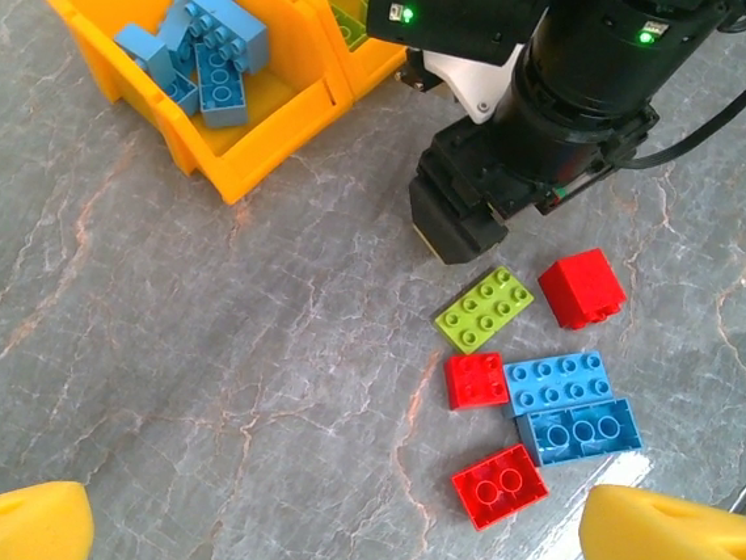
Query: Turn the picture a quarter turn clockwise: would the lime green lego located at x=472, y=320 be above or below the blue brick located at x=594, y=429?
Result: above
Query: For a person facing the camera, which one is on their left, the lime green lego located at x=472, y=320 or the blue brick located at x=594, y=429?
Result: the blue brick
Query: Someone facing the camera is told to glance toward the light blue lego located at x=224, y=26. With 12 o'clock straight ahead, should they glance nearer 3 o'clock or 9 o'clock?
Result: 3 o'clock
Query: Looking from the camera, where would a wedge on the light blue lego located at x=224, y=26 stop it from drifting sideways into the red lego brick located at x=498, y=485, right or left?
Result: right
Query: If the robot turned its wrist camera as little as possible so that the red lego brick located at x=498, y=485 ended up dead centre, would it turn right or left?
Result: right
